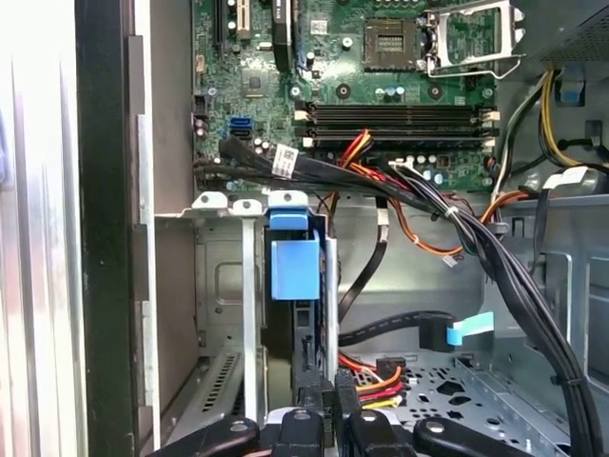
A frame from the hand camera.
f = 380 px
- What distance separates the spot at (x=270, y=175) from the camera in cm?
- 24.3 centimetres
- What distance separates the spot at (x=149, y=213) from the camera in cm?
- 15.5 centimetres
- What distance separates the spot at (x=102, y=306) from the camera in cm?
- 14.9 centimetres
